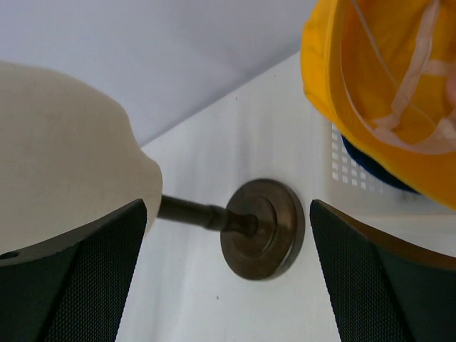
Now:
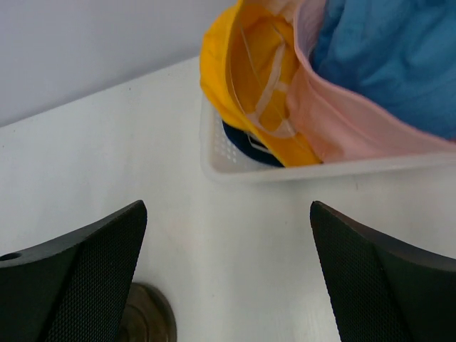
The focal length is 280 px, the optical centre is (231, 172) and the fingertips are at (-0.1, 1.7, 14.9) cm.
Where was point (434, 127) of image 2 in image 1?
out of view
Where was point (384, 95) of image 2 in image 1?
out of view
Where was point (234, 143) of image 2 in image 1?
[359, 162]
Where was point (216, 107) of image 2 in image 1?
[330, 118]
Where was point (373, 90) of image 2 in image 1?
out of view
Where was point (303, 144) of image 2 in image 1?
out of view
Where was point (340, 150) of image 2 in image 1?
out of view
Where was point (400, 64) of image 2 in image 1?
out of view
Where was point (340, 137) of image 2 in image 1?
out of view
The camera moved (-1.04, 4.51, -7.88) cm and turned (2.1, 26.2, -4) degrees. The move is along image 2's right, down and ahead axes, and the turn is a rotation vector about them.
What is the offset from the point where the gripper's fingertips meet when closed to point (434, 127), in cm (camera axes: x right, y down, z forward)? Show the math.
In image 1: out of view, so can't triangulate
Estimated depth ≈ 24.6 cm
Right of the camera ≈ 18.2 cm
Down from the camera ≈ -4.1 cm
From the fingertips = (right, down, depth) - fingertips = (18.2, -4.1, 24.6) - (-0.1, 1.7, 14.9) = (18.3, -5.8, 9.7) cm
Between the fingers? no
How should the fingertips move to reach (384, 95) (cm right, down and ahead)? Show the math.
In image 1: out of view, so can't triangulate
Estimated depth ≈ 26.0 cm
Right of the camera ≈ 14.4 cm
Down from the camera ≈ -7.2 cm
From the fingertips = (right, down, depth) - fingertips = (14.4, -7.2, 26.0) - (-0.1, 1.7, 14.9) = (14.5, -8.9, 11.1) cm
Between the fingers? no
